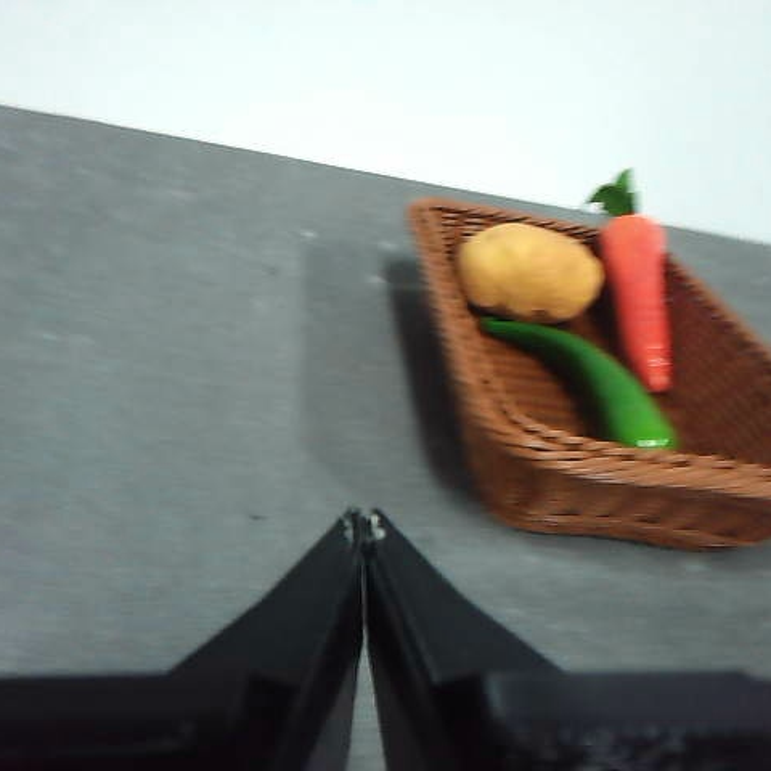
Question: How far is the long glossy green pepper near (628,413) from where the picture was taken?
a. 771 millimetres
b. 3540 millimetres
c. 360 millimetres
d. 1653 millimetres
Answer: c

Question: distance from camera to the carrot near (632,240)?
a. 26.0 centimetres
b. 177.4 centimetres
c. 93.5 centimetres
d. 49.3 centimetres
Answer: d

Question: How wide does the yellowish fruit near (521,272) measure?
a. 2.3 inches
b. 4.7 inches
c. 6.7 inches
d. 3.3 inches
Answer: a

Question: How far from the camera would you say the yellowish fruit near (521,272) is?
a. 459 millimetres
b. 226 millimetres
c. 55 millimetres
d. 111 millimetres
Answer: a

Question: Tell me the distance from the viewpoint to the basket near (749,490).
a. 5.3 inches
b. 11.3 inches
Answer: b

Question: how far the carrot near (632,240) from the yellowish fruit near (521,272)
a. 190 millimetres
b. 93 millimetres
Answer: b

